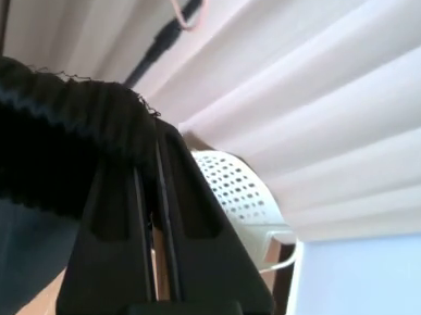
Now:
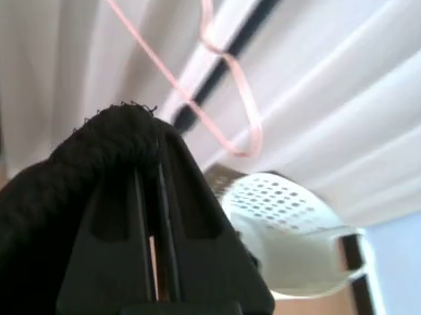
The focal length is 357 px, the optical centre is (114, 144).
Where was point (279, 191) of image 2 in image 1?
[239, 179]
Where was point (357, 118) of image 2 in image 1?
[325, 119]
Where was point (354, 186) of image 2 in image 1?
[306, 192]
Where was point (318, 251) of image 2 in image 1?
[255, 242]
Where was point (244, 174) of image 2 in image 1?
[211, 148]
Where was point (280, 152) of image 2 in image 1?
[250, 135]
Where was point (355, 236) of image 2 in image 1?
[294, 247]
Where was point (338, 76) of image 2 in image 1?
[320, 68]
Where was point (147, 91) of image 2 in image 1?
[148, 29]
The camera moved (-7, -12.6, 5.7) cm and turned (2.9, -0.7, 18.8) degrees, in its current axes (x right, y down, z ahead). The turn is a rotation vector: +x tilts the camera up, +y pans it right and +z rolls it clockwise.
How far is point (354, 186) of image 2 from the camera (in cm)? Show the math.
Same point in image 1: (306, 192)
Lens distortion: small
With the camera's turn undone = (306, 192) rotated by (-2.9, 0.7, -18.8) degrees = (321, 145)
Parallax in y = 145 - 186 = -41 px
Pixels from centre = 145 - 144 = 1 px
Depth = (focal length × move down - pixels from centre × move ahead) / parallax = (357 × (-12.6) - 1 × 5.7) / (-41) = (-4498.2 - 5.7) / (-41) = -4503.9 / (-41) = 109.9 cm
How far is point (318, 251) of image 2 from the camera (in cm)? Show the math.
Same point in image 1: (255, 242)
Lens distortion: small
With the camera's turn undone = (255, 242) rotated by (-2.9, 0.7, -18.8) degrees = (289, 209)
Parallax in y = 209 - 251 = -42 px
Pixels from centre = 209 - 144 = 65 px
Depth = (focal length × move down - pixels from centre × move ahead) / parallax = (357 × (-12.6) - 65 × 5.7) / (-42) = (-4498.2 - 370.5) / (-42) = -4868.7 / (-42) = 115.9 cm
